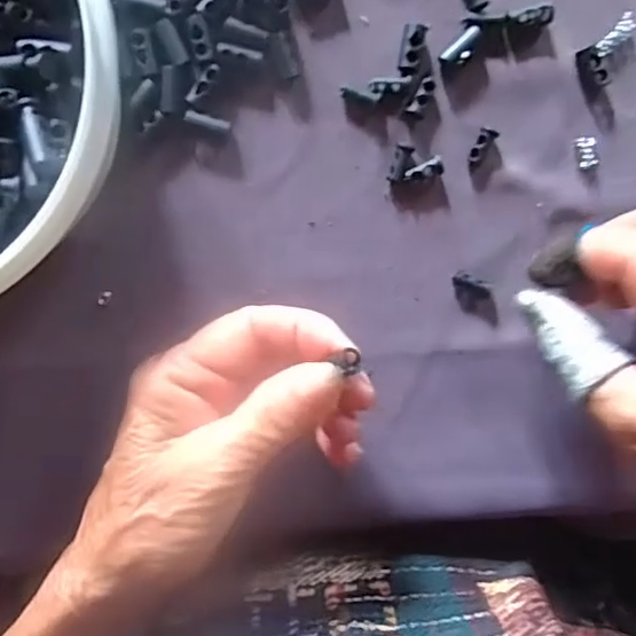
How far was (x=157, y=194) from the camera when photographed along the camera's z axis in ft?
0.906

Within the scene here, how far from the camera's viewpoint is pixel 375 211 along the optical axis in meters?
0.285

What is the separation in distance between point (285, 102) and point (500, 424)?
0.166 m

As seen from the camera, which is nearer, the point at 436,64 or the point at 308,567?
the point at 436,64

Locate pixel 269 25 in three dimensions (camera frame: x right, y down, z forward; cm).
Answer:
(-2.0, -11.8, 27.0)

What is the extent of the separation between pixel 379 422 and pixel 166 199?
0.434 feet

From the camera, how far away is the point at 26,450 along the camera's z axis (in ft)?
0.972

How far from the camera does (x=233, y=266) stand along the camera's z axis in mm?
286

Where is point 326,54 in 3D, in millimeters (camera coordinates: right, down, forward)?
(3, -109, 277)

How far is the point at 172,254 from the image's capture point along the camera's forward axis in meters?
0.283

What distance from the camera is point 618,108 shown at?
28.9 centimetres

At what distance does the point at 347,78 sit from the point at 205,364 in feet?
0.437

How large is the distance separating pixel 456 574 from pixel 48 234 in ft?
0.737

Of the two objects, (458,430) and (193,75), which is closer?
(193,75)

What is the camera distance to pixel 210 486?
222mm

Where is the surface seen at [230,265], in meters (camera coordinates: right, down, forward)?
(-0.038, -0.023, 0.286)

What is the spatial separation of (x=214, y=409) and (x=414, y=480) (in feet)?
0.357

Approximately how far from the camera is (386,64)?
27.8 centimetres

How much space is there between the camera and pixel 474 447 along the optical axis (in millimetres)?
298

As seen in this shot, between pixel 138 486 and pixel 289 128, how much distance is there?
154 millimetres
